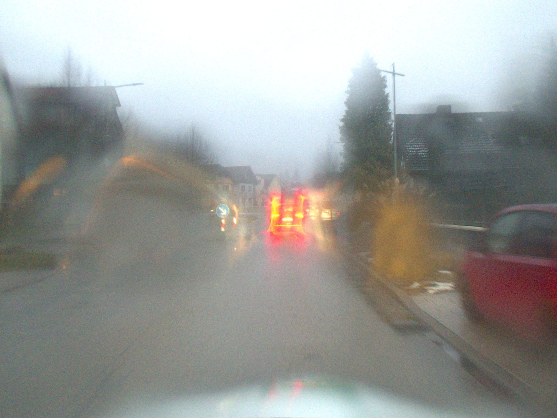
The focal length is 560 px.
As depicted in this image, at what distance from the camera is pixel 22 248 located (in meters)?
18.3

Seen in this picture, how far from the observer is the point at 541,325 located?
17.6 ft

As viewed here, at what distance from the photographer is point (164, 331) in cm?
712

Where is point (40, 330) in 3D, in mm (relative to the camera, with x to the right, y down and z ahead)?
(-3081, 1496, 7277)

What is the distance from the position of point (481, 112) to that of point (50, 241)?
32813 mm

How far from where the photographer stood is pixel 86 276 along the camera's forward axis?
1328 centimetres

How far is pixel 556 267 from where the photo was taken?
199 inches

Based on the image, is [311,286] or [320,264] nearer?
[311,286]

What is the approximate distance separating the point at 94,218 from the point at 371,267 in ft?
123

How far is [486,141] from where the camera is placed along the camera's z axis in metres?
40.4

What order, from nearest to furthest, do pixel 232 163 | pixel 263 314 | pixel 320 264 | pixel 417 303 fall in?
pixel 263 314 < pixel 417 303 < pixel 320 264 < pixel 232 163

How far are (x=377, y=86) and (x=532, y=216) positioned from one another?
109 feet

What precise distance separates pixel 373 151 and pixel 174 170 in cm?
1858

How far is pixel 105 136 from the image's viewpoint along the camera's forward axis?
27.1 m

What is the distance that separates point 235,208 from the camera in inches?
1026

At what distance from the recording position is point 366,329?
7213 millimetres

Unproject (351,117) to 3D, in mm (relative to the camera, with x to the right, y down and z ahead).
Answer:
(4965, -5916, 38094)

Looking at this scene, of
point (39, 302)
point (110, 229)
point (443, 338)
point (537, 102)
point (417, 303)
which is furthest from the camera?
point (537, 102)

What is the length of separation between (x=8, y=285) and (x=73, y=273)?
1695mm

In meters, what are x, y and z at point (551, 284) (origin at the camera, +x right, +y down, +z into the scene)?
(2.47, 0.65, 5.08)

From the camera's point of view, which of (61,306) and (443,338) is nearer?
(443,338)

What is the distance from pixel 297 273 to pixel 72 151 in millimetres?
16725

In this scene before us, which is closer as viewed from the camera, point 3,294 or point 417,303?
point 417,303
